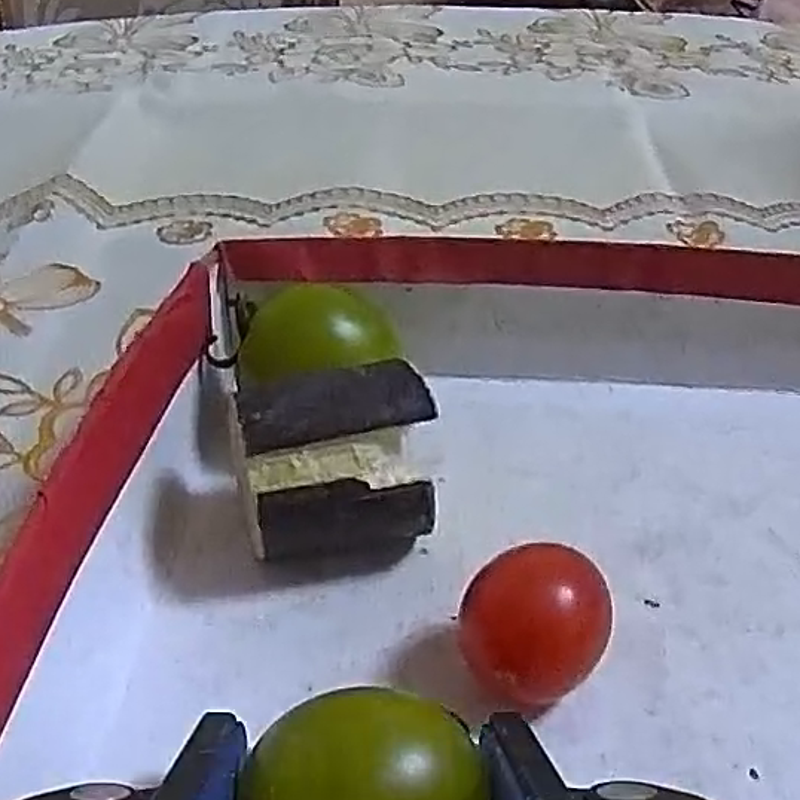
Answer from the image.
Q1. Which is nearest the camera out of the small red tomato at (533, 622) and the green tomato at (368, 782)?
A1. The green tomato

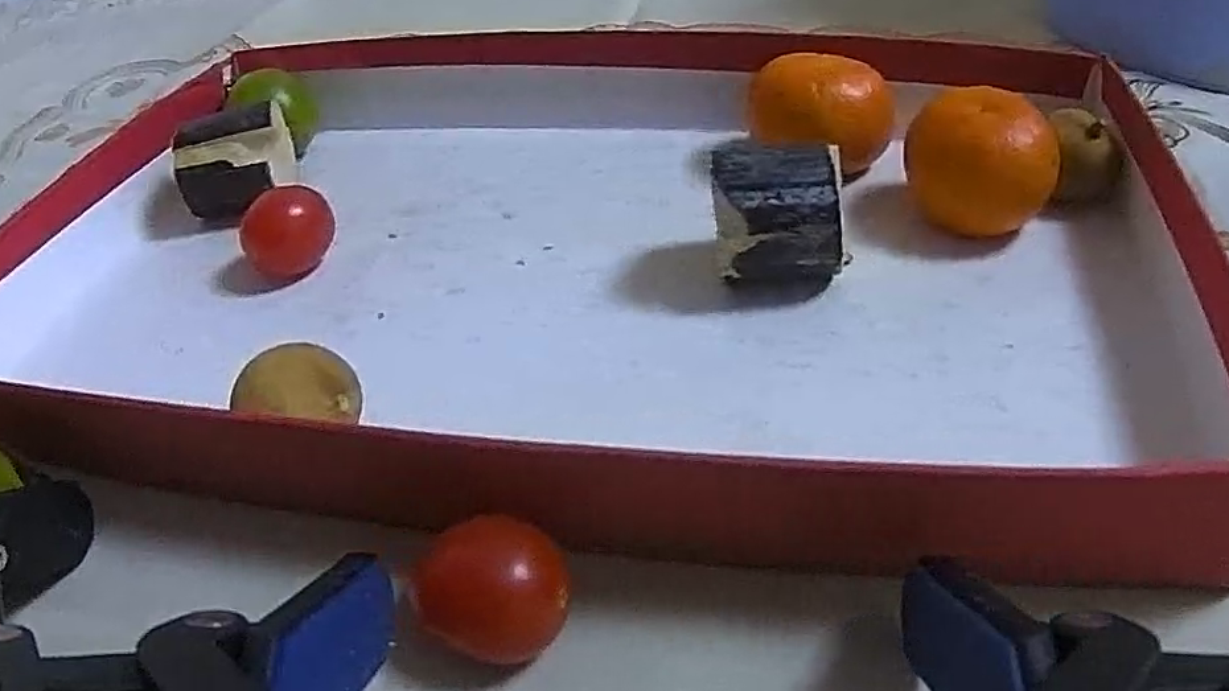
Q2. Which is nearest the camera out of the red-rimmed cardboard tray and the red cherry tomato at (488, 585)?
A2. The red cherry tomato

